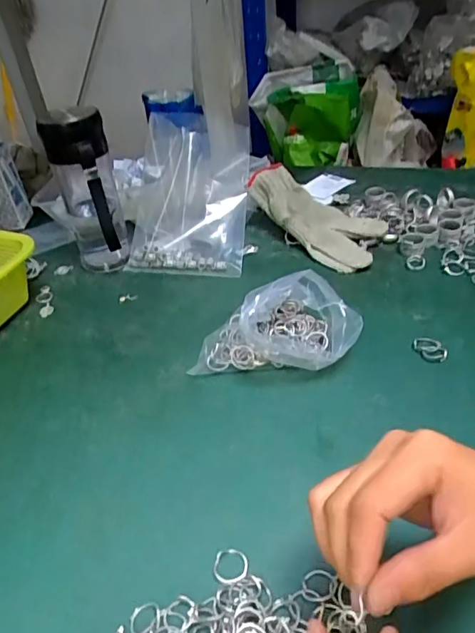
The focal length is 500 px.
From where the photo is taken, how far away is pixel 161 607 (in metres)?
0.31

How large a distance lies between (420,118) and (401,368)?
133.2 centimetres

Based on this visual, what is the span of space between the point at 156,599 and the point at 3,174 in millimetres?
584

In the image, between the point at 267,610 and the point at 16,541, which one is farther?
the point at 16,541

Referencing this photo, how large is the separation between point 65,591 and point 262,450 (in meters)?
0.17

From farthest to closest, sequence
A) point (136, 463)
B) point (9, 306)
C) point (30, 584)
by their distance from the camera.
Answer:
point (9, 306) → point (136, 463) → point (30, 584)

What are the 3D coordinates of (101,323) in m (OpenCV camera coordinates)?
(-0.147, 0.008, 0.542)

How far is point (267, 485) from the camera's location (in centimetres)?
37.0

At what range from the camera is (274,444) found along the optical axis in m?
0.40

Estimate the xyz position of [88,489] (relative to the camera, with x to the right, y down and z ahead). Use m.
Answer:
(-0.114, 0.132, 0.384)

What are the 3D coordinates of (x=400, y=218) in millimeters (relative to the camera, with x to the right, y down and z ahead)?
(204, -123, 630)

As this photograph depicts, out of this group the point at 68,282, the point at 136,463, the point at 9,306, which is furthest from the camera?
the point at 68,282

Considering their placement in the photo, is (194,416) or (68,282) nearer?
(194,416)

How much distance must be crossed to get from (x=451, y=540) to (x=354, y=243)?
425mm

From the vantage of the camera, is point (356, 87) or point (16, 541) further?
point (356, 87)

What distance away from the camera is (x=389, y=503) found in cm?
21.0

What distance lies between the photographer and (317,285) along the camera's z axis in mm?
456

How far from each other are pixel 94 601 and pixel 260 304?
0.806 ft

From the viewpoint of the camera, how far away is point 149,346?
50.5 cm

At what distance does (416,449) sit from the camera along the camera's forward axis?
0.22 meters

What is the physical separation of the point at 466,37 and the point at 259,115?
611 millimetres

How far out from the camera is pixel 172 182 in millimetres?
633

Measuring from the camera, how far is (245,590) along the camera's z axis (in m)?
0.31
